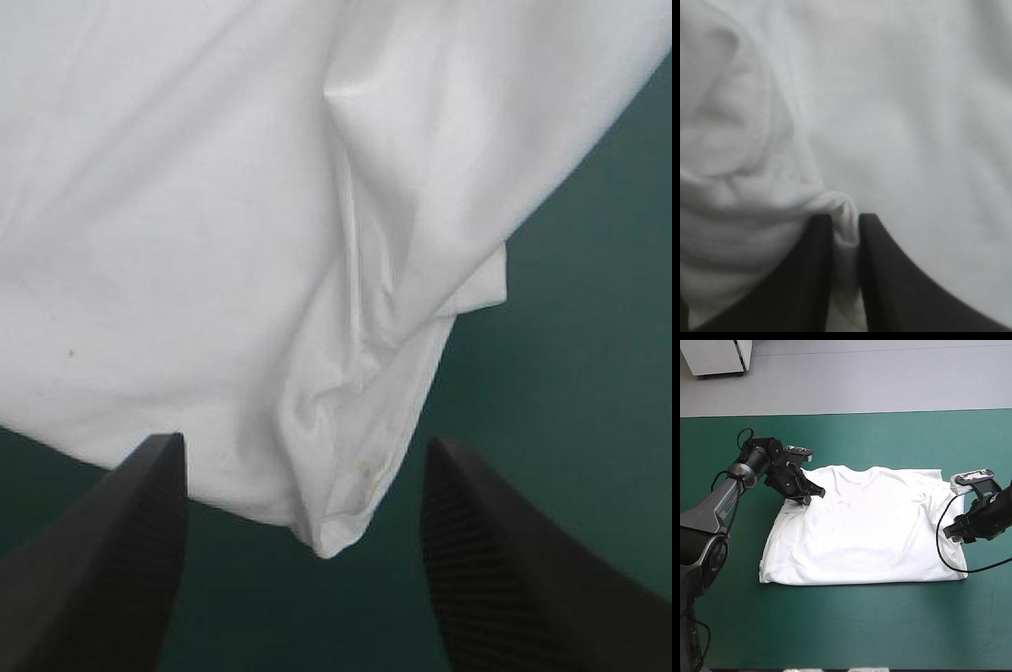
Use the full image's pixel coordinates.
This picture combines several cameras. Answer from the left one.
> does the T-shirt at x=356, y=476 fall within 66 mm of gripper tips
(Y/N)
N
